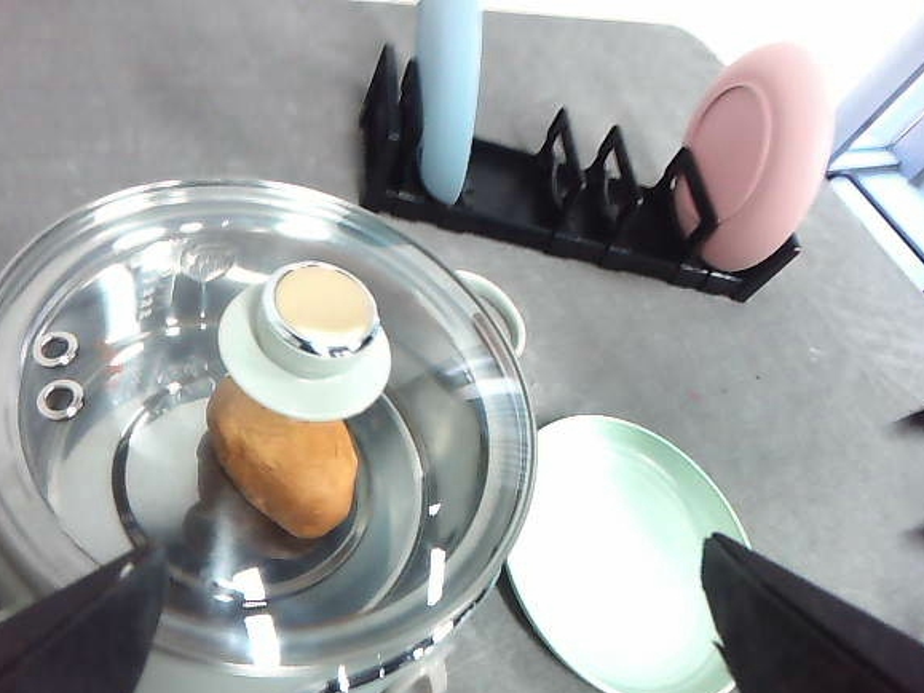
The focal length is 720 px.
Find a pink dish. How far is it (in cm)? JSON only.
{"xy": [758, 154], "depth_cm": 60.6}
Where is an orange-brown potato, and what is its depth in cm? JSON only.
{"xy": [289, 470], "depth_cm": 34.8}
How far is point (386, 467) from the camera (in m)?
0.44
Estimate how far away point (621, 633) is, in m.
0.48
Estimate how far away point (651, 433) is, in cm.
56.0
